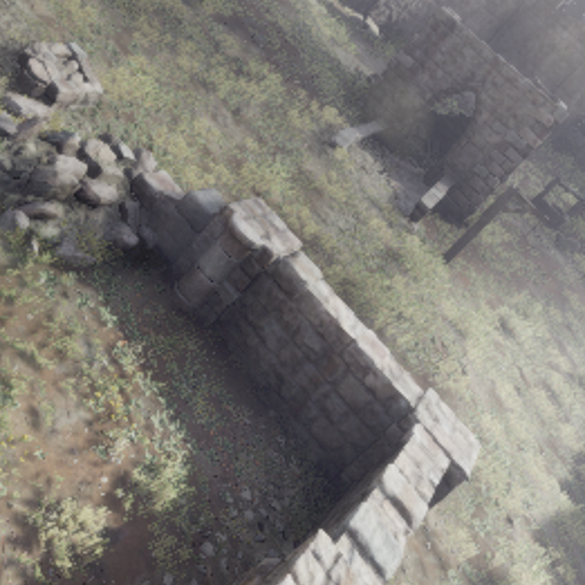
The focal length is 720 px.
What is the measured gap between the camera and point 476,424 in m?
16.6

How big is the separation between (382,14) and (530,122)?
16.5 meters

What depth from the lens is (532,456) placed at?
1779 cm

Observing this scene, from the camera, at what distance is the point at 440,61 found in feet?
82.6

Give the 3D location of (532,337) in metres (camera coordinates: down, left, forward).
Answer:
(1.32, -8.23, 24.99)

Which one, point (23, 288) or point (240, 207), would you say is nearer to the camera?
point (23, 288)

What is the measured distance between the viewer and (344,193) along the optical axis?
19401 millimetres

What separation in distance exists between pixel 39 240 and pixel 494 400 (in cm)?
1203

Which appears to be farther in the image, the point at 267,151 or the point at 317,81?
the point at 317,81

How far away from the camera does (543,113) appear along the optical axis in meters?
24.5

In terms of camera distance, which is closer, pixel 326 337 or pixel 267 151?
pixel 326 337

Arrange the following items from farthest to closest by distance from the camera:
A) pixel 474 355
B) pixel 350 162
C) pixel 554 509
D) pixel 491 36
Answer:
pixel 491 36 → pixel 350 162 → pixel 474 355 → pixel 554 509

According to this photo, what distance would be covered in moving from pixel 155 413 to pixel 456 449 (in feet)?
15.9

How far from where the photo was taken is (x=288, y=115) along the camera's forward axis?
2061 cm

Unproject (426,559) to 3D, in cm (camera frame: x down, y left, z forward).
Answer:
(457, -243, 1383)

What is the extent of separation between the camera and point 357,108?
83.1ft

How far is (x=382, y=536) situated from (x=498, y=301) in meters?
16.9

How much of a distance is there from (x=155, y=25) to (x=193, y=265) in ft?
31.7

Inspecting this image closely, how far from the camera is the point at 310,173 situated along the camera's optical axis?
19625mm

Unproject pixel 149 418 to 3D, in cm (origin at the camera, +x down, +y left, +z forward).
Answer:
(176, 213, 1136)

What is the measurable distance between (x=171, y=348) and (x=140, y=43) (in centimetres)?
970

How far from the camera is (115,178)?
1326 cm

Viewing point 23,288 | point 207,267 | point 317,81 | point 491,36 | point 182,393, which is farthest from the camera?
point 491,36
